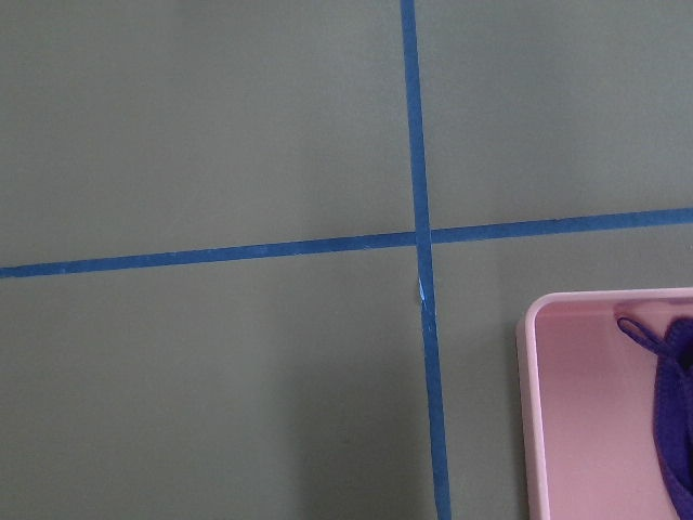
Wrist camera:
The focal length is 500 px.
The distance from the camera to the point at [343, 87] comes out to 38.0 cm.
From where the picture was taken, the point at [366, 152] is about 37.1 cm away.
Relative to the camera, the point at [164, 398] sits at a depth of 37.9 cm.
